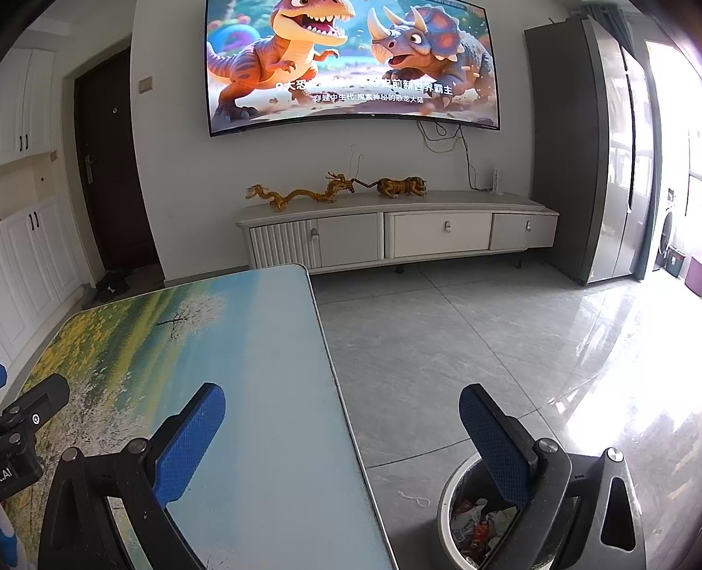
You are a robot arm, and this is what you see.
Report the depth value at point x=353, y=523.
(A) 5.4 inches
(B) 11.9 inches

A

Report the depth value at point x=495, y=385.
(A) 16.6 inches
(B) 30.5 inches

B

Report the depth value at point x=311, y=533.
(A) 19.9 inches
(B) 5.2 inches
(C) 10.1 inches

B

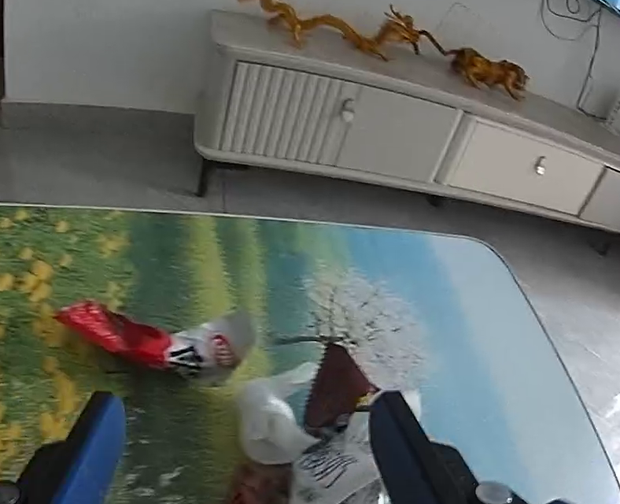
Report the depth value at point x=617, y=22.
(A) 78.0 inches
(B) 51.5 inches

B

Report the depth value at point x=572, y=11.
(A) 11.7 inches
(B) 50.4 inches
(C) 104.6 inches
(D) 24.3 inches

B

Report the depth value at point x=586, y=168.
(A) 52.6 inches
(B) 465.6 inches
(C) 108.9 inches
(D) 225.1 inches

A

